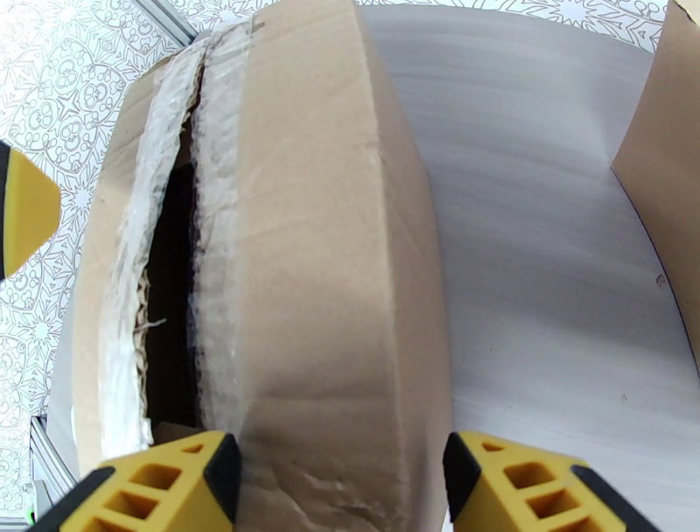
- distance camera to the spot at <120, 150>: 0.137 metres
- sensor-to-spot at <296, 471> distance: 0.076 metres
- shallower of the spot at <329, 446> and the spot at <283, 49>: the spot at <329, 446>
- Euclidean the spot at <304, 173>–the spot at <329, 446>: 0.068 metres
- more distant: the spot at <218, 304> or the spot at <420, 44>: the spot at <420, 44>
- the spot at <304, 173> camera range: 0.095 metres
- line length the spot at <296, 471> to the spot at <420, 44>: 0.353 metres
